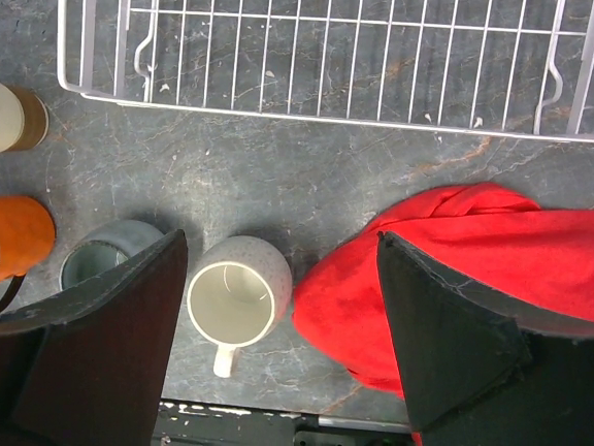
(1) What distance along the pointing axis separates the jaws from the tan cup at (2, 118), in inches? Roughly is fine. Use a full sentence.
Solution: In the pointing direction, the distance still to close between the jaws and the tan cup at (2, 118) is 8 inches.
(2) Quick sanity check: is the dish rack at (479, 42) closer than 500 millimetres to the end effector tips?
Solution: yes
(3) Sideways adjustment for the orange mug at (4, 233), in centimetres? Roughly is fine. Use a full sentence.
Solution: To line the gripper up with the orange mug at (4, 233), it needs to move 27 centimetres to the left.
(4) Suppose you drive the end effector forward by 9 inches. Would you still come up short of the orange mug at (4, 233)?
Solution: no
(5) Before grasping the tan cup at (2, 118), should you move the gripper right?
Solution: no
